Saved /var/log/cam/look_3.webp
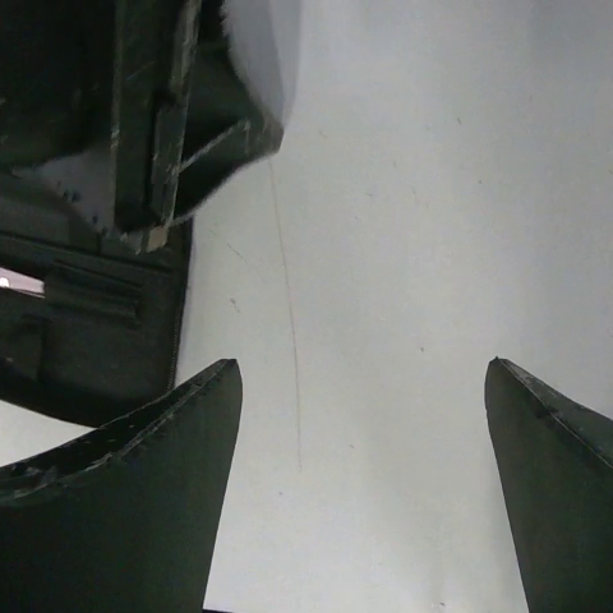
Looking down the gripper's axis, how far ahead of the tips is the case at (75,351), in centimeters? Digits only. 8.7
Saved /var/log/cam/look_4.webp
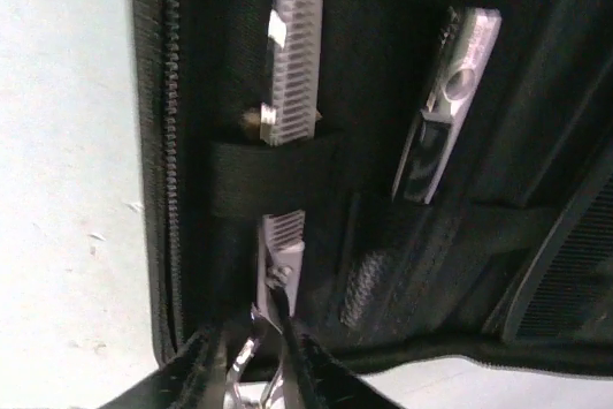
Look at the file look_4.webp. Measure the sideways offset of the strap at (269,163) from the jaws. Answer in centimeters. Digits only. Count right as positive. 0.4
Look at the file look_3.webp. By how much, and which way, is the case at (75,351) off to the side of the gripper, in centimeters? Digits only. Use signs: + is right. -15.6
